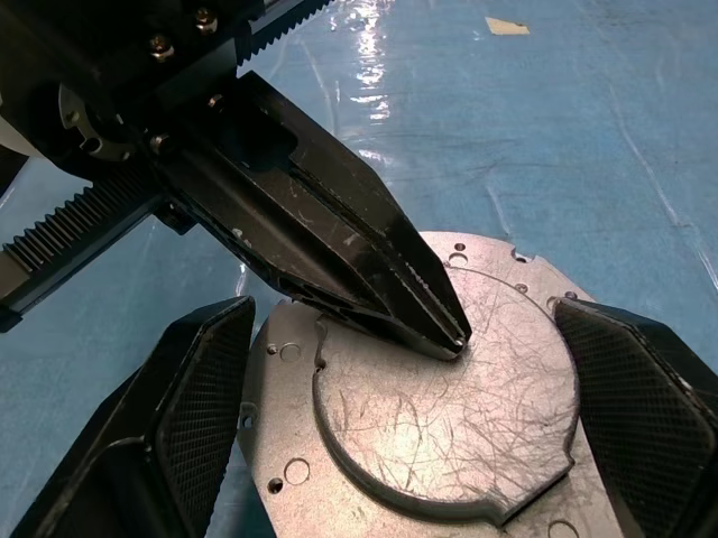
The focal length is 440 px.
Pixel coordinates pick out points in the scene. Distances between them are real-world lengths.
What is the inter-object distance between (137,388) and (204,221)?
0.04 meters

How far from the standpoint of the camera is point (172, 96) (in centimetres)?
7.9

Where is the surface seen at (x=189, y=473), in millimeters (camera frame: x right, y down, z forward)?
(-24, 30, 65)

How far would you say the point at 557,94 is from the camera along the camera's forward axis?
23.4 centimetres

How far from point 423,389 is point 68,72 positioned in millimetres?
85

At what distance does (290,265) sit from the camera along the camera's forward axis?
83mm

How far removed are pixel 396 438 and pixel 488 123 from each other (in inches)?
7.28

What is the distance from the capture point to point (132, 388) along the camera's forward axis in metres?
0.06

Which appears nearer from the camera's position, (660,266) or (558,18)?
(660,266)

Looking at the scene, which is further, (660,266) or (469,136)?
(469,136)

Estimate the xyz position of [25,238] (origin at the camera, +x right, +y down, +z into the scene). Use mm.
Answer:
(-71, -7, 95)

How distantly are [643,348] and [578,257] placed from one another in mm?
104

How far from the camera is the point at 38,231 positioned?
0.10 m

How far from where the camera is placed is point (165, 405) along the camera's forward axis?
0.06 metres

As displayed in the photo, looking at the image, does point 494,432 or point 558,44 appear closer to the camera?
point 494,432

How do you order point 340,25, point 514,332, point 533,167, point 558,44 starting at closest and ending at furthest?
point 514,332 → point 533,167 → point 558,44 → point 340,25

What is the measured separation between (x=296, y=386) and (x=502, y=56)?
25.0 centimetres

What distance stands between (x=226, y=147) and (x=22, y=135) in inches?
1.86

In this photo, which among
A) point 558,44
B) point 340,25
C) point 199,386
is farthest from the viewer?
point 340,25

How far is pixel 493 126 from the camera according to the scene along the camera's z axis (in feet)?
0.72

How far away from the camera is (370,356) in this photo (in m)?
0.09

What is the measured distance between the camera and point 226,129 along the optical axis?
0.09m

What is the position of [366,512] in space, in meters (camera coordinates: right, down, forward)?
(0.002, 0.041, 0.075)
